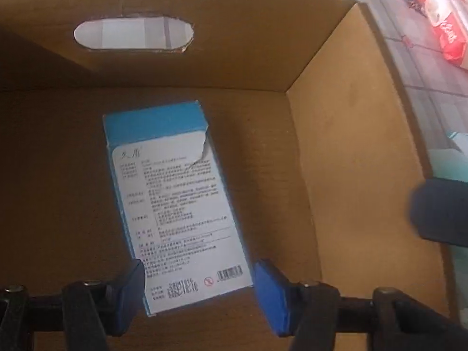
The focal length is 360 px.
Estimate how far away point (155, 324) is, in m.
0.21
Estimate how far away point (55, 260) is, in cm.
21.5
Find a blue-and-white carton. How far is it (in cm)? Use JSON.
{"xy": [178, 211], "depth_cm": 21.3}
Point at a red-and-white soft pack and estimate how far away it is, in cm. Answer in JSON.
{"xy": [449, 25], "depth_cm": 36.2}
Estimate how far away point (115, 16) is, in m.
0.20
